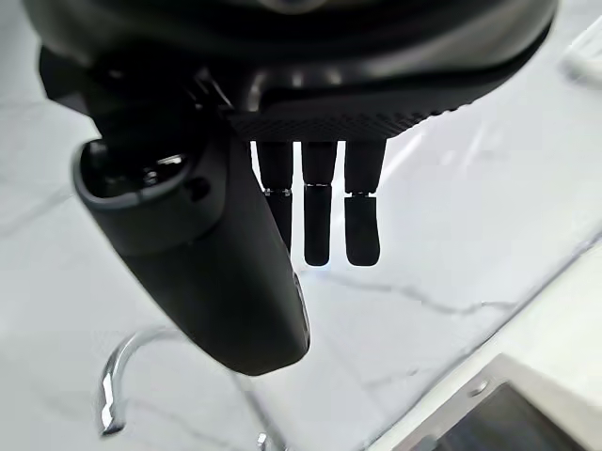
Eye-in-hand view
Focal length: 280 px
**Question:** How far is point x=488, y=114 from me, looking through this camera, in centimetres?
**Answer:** 46.9 cm

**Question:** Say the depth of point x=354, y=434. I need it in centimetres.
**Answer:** 43.9 cm

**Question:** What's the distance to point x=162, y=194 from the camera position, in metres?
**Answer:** 0.047 m

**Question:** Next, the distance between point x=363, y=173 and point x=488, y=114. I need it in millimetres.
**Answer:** 470 mm

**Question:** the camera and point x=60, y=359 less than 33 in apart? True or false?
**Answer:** true

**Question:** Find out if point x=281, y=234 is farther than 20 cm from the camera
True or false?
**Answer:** false

